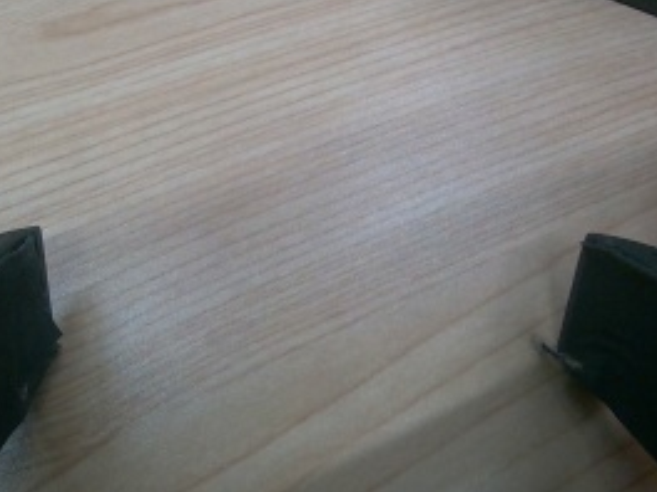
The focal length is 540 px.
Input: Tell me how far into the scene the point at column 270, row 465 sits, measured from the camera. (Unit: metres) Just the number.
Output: 0.088
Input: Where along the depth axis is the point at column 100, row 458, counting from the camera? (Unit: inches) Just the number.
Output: 3.3
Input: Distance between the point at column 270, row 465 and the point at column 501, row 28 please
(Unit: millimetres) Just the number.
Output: 112
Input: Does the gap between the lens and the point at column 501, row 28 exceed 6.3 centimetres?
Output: yep
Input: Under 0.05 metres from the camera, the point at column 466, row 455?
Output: nope
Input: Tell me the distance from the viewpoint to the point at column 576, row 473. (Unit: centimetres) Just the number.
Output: 9.4
